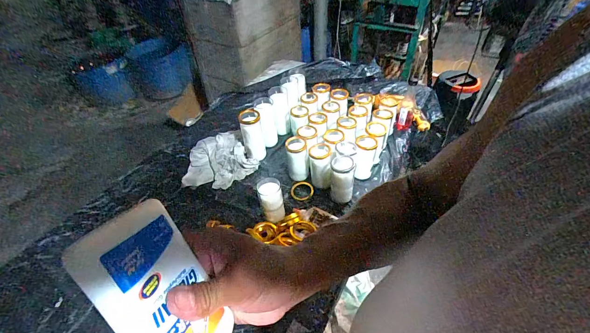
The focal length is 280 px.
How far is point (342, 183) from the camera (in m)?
0.81
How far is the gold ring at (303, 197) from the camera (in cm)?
90.0
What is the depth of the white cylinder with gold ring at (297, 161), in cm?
90.8
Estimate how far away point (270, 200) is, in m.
0.76
